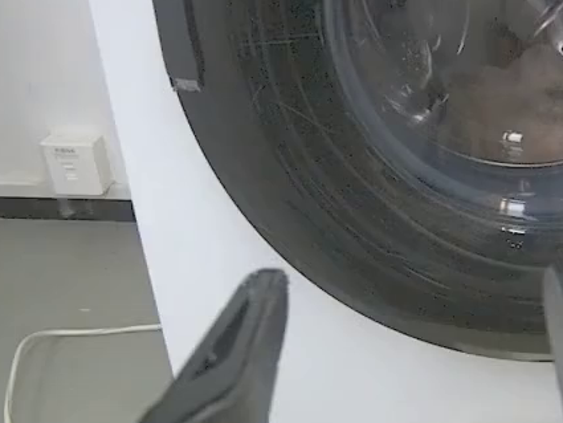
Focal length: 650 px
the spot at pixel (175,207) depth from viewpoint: 0.519 metres
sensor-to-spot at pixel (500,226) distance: 0.464 metres
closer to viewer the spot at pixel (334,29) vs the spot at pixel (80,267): the spot at pixel (334,29)
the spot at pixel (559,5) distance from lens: 0.431 metres
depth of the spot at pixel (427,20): 0.456 metres
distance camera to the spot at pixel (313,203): 0.462 metres
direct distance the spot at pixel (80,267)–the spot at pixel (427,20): 0.818 metres
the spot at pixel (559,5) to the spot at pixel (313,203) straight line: 0.222 metres
